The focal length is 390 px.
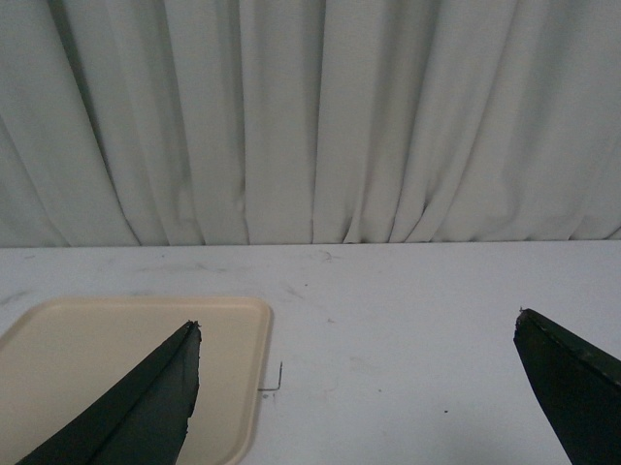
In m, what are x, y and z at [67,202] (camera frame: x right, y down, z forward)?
(-0.350, -0.049, 0.551)

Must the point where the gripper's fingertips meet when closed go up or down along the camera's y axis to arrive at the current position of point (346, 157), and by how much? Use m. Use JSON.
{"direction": "up", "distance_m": 0.126}

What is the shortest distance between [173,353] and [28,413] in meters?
0.391

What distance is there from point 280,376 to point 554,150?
0.451 meters

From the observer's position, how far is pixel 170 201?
54.7cm

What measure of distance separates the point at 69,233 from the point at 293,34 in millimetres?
446

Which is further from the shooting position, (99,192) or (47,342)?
(99,192)

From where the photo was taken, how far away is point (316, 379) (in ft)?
1.297

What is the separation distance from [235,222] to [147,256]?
0.480 ft

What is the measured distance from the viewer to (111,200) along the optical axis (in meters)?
0.553

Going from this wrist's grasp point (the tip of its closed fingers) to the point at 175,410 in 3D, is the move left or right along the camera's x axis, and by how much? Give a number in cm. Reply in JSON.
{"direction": "left", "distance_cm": 3.7}

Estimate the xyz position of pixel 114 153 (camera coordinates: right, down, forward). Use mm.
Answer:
(-263, -112, 513)

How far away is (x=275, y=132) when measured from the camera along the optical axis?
1.619 ft

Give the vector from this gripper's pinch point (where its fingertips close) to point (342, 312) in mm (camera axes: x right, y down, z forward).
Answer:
(31, 71, 381)

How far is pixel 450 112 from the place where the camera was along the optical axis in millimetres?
471

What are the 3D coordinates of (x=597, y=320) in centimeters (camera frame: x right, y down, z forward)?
(34.8, 10.1, 46.5)

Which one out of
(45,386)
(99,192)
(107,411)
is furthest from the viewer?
(99,192)

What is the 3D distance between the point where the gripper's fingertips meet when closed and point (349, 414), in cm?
29.9

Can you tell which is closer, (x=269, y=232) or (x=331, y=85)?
(x=331, y=85)

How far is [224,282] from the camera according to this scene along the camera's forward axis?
53.3 centimetres

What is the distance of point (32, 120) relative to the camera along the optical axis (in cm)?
47.4

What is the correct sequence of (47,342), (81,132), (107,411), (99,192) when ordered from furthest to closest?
(99,192)
(81,132)
(47,342)
(107,411)

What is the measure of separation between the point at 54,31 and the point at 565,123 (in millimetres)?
620

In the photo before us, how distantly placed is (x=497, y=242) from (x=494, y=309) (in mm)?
172

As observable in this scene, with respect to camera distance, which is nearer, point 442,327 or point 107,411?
point 107,411

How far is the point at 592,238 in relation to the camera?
2.028 ft

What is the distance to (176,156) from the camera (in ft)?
1.676
